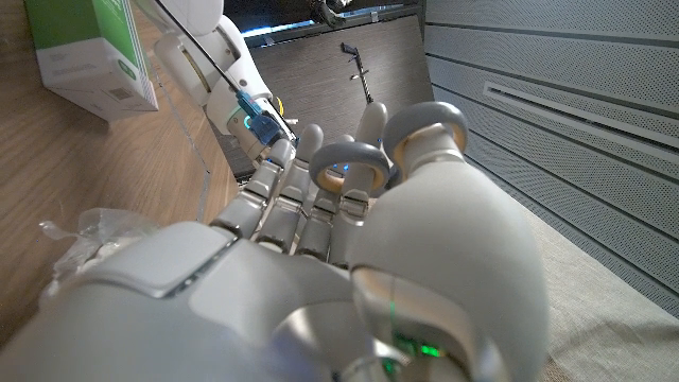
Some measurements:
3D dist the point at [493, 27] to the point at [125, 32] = 1.7 metres
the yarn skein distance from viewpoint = not found
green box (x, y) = [90, 53]
